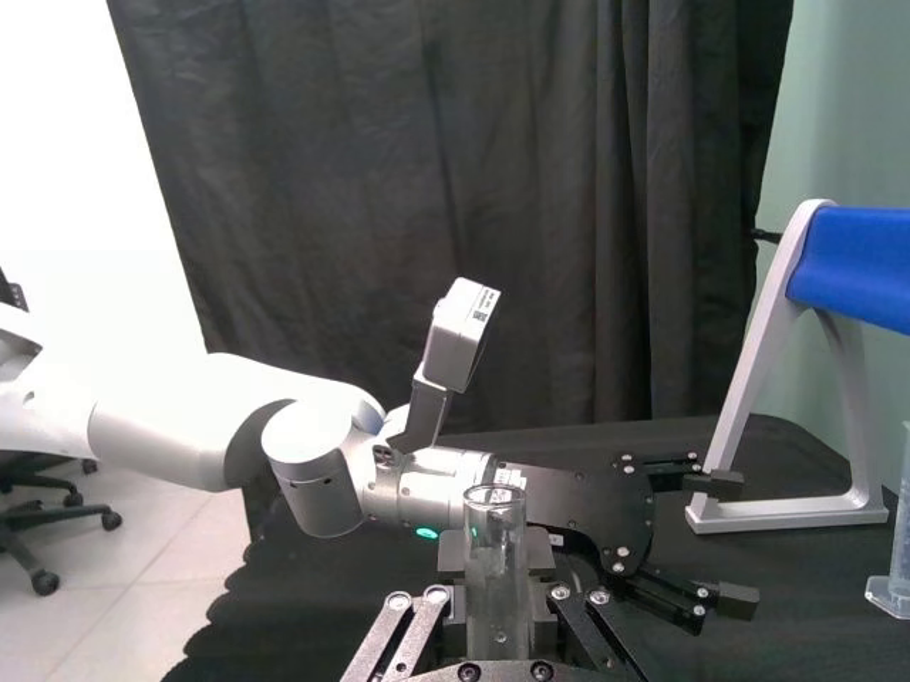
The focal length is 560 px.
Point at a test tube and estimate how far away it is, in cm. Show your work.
Location: (494, 546)
Edges: (465, 573), (528, 571)
Size in pixels = sqrt((528 - 465)^2 + (573 - 571)^2) = 63 px
Real size: about 1.6 cm
Depth = focal length * real size / size in pixels = 560 * 1.6 / 63 = 14.2 cm
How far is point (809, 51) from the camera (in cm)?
101.9
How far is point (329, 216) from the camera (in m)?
1.215
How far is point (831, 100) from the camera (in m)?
0.972
